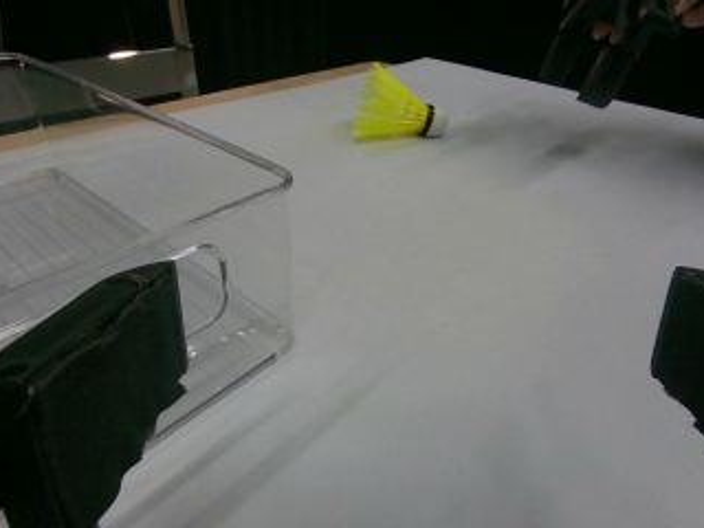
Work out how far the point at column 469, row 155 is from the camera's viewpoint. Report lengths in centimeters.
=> Close to 39.8 cm.
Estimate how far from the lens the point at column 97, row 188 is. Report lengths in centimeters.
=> Looks like 30.3 cm.
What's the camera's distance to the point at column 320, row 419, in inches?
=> 7.1 in, roughly.
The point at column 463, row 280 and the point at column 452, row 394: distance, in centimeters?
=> I get 7.9 cm.
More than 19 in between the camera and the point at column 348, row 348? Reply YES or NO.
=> NO
